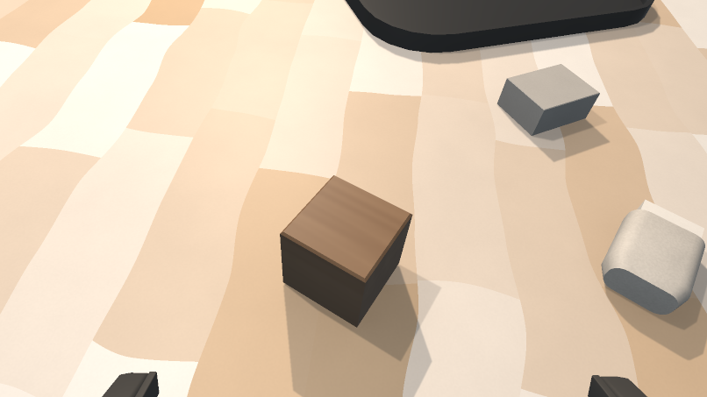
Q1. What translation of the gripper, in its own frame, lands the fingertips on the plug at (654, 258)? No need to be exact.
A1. right 103 millimeters, then up 2 millimeters, then forward 60 millimeters

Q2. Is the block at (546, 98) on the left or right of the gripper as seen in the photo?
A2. right

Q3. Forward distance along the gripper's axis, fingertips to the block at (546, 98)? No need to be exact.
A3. approx. 134 millimeters

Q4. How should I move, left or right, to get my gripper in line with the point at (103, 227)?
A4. left

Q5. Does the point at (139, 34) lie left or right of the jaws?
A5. left

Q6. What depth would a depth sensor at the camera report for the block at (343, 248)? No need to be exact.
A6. approx. 139 millimeters

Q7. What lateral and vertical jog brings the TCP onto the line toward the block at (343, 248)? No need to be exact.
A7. left 7 millimeters, then up 16 millimeters

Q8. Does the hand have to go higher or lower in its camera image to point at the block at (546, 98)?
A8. up

